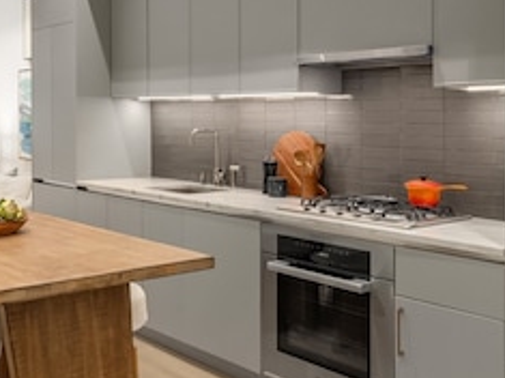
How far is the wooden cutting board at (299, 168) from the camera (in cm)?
356.1
